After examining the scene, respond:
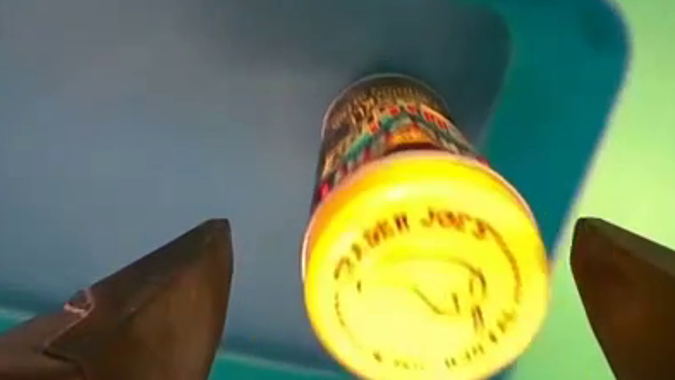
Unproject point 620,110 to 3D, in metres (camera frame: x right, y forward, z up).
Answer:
(0.110, 0.209, 0.031)

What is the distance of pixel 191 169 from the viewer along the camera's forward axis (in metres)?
0.22

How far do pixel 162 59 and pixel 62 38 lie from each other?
3.7 cm

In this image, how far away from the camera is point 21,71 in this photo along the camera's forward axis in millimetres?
212

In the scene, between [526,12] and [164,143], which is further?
[164,143]

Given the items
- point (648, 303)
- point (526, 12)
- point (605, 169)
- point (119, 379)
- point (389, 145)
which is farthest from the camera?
point (605, 169)

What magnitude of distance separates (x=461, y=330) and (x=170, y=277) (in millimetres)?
62

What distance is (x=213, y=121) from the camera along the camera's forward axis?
8.48 inches

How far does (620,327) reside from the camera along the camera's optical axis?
0.09 m

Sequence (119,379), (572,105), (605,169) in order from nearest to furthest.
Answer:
1. (119,379)
2. (572,105)
3. (605,169)

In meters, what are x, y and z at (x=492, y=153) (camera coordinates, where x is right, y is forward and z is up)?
(0.060, 0.214, 0.014)

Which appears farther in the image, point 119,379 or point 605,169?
point 605,169

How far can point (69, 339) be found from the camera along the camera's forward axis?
0.06 m

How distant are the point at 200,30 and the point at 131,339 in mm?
157

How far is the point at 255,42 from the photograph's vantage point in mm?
203

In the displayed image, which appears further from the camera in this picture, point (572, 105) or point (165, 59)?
point (165, 59)

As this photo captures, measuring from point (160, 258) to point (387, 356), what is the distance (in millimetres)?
54

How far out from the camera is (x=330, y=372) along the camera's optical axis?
256mm

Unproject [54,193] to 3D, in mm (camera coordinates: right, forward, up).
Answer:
(-114, 229, -1)

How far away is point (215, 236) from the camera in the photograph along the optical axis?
3.84 inches

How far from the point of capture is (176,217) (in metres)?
0.23

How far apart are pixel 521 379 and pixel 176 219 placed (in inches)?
6.67
